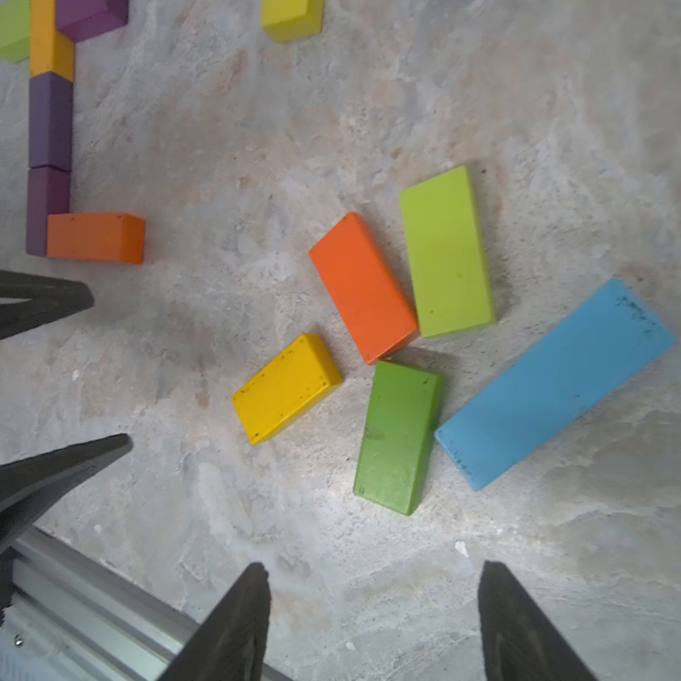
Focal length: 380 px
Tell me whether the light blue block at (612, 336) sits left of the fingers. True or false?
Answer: False.
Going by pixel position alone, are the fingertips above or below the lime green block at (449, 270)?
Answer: Below.
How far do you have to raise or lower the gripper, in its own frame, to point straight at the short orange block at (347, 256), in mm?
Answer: 49 mm up.
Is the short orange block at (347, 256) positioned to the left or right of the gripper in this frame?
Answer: Left.
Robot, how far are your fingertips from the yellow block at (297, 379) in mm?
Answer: 114 mm.
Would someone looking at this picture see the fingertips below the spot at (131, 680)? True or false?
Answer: False.
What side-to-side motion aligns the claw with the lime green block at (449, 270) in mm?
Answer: 30 mm to the right.
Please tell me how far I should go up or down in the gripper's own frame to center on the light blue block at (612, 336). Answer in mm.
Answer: 35 mm up.
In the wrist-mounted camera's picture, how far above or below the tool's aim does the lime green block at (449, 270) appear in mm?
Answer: 48 mm up.
